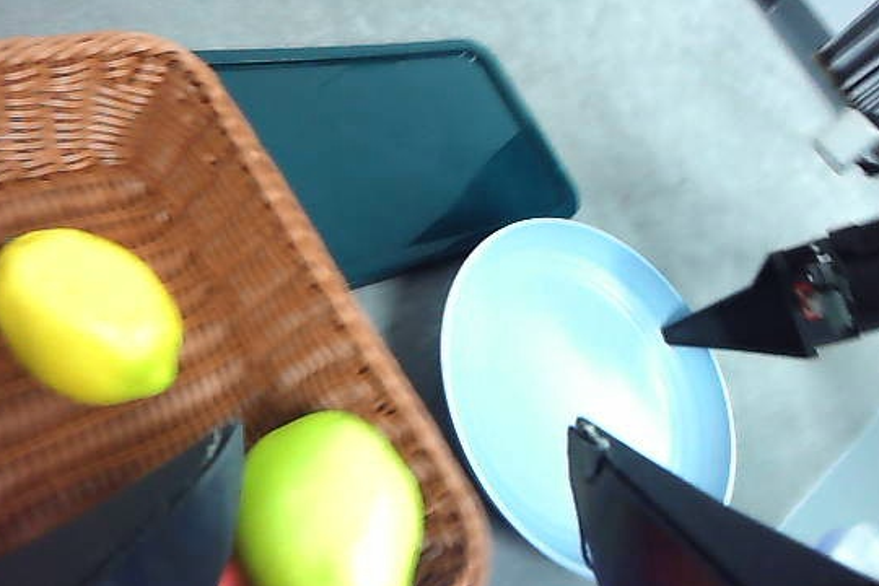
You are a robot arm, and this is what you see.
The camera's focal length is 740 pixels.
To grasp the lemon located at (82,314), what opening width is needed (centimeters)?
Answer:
7.9
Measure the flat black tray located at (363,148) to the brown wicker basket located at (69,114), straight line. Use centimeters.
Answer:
17.6
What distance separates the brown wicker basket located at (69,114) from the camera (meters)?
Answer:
0.342
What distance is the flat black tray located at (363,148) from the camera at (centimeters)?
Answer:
46.3
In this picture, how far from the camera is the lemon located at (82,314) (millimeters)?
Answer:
271
